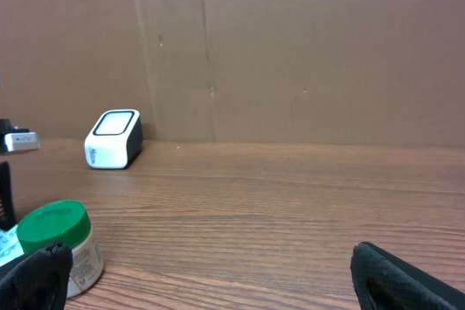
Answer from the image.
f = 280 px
Prompt: Is the white barcode scanner broader than 0.05 m?
Options: No | Yes
Response: Yes

Prompt: With respect to the camera, is the green-lidded jar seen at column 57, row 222 moved farther or closer when it's brought to the white barcode scanner?
Options: closer | farther
Response: farther

Prompt: In this wrist photo, which way must the white barcode scanner be shifted sideways to sit at the horizontal centre?
Options: left | right
Response: right

Prompt: The direction from the white barcode scanner to the green-lidded jar in the image: down or up?
Options: down | up
Response: down

Prompt: Tell me: right or left, which way does the green-lidded jar have to move to be centred across the width of the photo?
Options: right | left
Response: right

